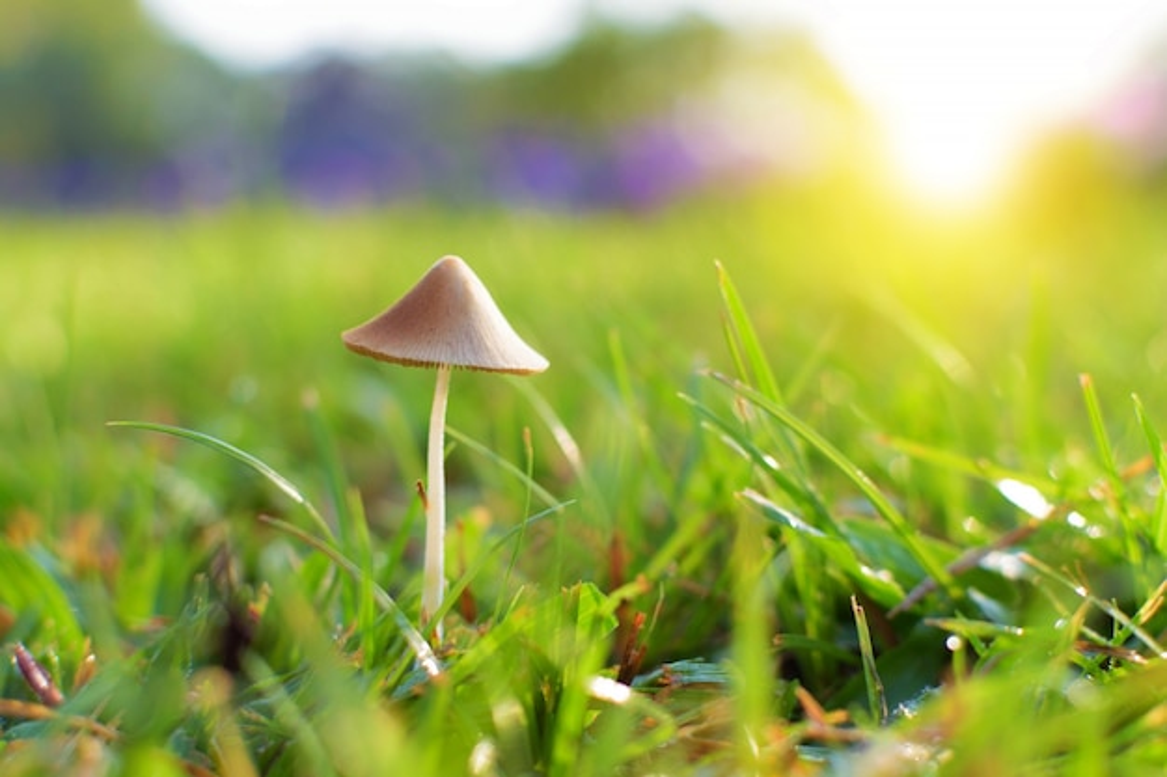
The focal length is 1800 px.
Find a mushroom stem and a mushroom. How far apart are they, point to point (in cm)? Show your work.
Mushroom stem: pixel (435, 504), depth ≈ 22.7 cm
Mushroom: pixel (442, 345), depth ≈ 21.9 cm
Offset across the image ≈ 2.0 cm
Depth offset = 22.7 - 21.9 = 0.8 cm
Straight-line distance = √(offset across the image² + depth offset²) = √(2.0² + 0.8²) = 2.2 cm
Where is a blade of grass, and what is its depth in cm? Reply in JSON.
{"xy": [854, 477], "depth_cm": 24.0}
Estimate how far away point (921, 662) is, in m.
0.242
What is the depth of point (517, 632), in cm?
21.8
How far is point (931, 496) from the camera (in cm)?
29.7
